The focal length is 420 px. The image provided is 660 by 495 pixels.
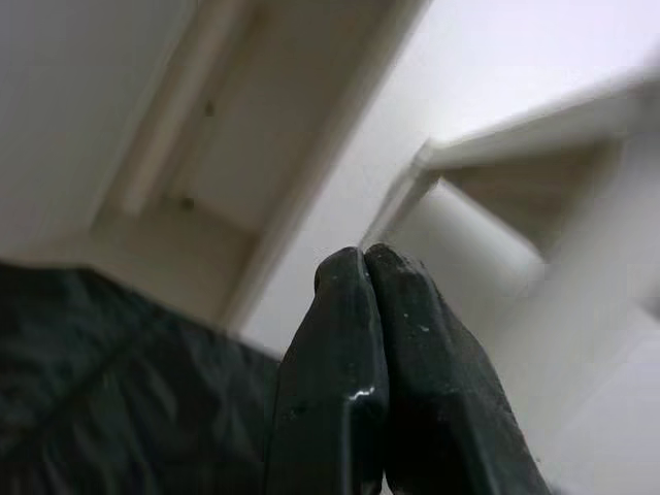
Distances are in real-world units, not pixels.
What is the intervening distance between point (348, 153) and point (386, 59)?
0.609 ft

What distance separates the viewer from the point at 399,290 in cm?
7.1

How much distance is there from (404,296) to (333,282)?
13 mm

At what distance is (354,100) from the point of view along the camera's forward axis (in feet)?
2.575

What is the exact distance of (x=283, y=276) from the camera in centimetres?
76.3

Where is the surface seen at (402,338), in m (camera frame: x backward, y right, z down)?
(-0.063, 0.011, 0.014)

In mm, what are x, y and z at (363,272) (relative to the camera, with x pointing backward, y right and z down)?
(-77, 6, 5)

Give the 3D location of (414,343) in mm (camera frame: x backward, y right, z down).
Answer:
(-61, 12, 14)

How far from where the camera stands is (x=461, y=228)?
81.5 centimetres

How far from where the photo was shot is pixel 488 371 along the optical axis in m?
0.062

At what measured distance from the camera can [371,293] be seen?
71mm

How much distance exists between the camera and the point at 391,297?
2.75 inches

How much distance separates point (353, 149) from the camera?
77.7 centimetres

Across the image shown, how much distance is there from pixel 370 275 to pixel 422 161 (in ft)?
2.275

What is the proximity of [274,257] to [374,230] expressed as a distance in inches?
7.71

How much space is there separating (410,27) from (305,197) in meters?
0.365

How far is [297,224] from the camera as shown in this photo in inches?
31.25
